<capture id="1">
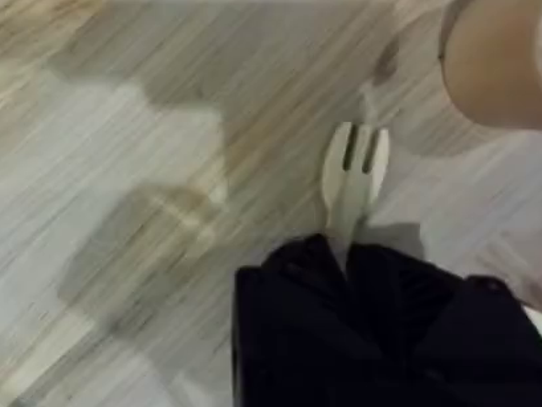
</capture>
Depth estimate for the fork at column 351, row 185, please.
0.21 meters.
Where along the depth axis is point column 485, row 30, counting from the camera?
0.17 meters.
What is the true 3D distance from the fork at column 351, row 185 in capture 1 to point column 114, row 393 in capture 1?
0.14 meters.
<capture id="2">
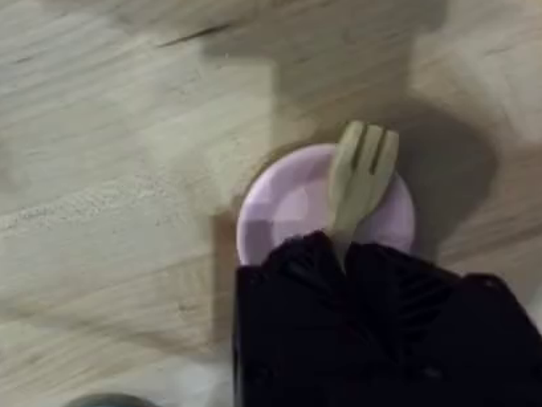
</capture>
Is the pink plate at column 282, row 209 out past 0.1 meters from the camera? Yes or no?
Yes.
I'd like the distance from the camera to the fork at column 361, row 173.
0.20 meters.
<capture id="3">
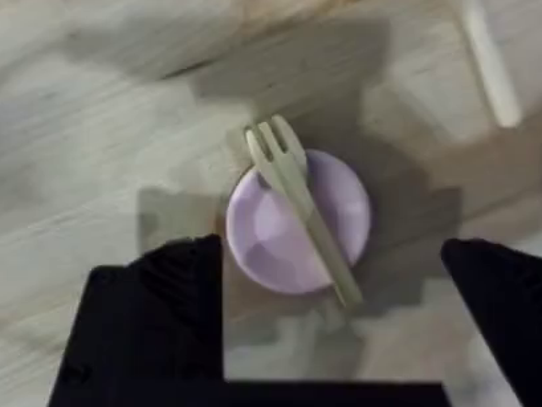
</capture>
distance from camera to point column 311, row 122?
0.26 meters.
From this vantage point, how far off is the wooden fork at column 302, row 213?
0.25 meters.
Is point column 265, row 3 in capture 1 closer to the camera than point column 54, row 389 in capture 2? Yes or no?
Yes.
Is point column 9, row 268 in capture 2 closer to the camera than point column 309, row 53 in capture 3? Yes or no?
Yes.
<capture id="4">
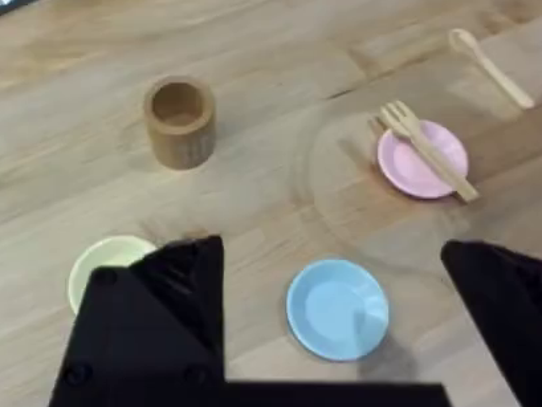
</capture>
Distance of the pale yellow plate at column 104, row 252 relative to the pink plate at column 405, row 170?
0.27 meters.
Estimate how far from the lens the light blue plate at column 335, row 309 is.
0.38 meters.
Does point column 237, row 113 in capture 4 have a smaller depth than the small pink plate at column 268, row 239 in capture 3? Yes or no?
No.
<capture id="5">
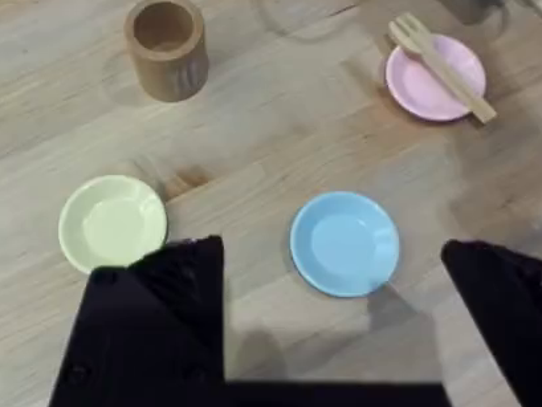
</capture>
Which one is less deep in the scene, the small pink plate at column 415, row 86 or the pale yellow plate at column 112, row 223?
The pale yellow plate.
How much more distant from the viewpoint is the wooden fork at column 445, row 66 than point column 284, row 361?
0.07 meters.
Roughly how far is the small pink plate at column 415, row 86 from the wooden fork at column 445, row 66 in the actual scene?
0.03 meters.
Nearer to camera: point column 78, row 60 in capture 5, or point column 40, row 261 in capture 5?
Point column 40, row 261 in capture 5.
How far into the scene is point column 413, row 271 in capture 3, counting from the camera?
0.29 meters.
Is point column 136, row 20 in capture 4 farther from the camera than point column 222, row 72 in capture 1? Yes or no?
Yes.
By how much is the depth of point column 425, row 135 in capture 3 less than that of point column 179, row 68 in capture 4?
0.19 meters.
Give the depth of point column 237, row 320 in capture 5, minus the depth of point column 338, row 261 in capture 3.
0.08 meters.
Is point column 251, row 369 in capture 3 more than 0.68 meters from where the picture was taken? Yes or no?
No.
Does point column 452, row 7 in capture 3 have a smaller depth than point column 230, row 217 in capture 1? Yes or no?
No.
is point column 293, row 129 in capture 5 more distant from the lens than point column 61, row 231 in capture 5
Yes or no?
Yes.
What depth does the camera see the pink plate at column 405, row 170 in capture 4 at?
0.44 meters.
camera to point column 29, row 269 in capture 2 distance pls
0.21 meters.
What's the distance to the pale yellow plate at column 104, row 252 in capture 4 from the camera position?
0.38 meters.
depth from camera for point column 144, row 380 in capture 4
0.10 meters.
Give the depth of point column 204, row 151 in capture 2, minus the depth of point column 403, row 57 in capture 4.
-0.30 meters.
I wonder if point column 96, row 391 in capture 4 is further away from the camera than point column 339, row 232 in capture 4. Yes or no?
No.
